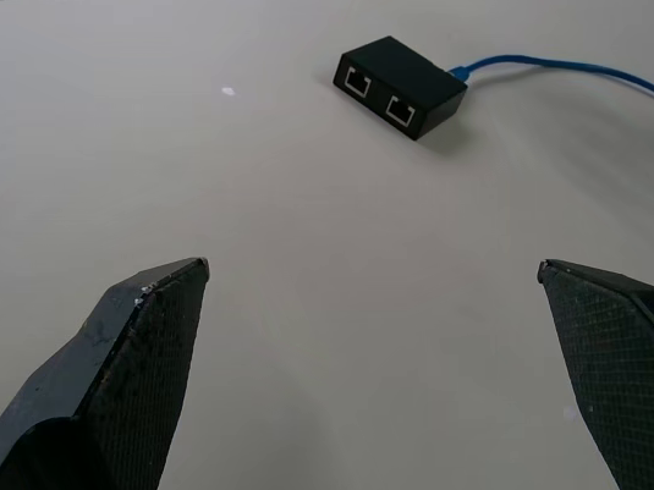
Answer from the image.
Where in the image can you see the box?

(400,87)

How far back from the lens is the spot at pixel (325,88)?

26 cm

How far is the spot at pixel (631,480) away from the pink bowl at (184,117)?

This image doesn't seem to have a pink bowl in it.

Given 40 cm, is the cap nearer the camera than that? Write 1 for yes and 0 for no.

The camera can't see the cap from here.

